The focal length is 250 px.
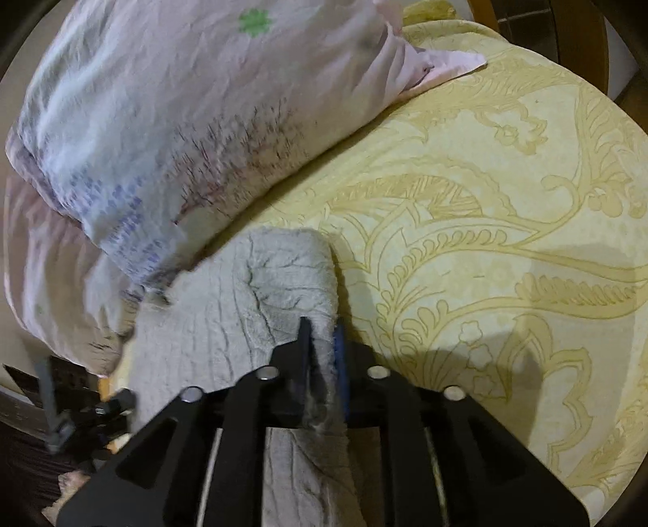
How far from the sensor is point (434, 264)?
11.9 cm

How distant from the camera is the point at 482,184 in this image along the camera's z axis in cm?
11.6

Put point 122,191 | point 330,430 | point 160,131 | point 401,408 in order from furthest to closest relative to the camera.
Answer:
point 122,191
point 160,131
point 330,430
point 401,408

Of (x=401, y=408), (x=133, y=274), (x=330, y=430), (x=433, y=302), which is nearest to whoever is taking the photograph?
(x=401, y=408)

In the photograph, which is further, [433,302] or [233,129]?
[233,129]

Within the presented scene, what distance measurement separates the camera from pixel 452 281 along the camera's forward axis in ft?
0.36

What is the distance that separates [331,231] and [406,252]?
0.06 meters

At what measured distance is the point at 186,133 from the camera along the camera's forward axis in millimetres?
143

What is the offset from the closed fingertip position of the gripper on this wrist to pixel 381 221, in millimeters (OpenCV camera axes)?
(34, -64, 17)

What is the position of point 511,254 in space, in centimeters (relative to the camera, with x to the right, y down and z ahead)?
(9.2, -0.6, 9.6)

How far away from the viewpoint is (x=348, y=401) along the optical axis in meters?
0.07

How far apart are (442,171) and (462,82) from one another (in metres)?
0.12

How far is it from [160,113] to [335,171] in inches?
5.72

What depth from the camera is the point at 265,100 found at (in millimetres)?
142

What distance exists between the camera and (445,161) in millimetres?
136

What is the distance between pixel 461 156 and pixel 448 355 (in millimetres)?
119

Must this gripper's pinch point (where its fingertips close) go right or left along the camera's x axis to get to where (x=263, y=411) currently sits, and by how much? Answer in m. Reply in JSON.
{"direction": "left", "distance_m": 0.019}

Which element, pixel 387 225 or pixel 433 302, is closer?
pixel 433 302

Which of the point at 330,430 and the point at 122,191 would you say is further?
the point at 122,191

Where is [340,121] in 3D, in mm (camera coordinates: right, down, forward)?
(14, -114, 171)

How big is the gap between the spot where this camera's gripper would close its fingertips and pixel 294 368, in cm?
4.8

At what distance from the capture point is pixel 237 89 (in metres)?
0.13

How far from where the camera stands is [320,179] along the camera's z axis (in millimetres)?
193

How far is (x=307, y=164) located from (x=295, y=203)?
43mm

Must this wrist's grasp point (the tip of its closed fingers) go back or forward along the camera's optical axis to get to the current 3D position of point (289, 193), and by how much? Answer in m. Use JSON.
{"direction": "forward", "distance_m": 0.080}

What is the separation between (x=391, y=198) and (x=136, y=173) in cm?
19.8

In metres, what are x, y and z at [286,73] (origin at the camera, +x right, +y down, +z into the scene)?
(-0.024, -0.131, 0.131)
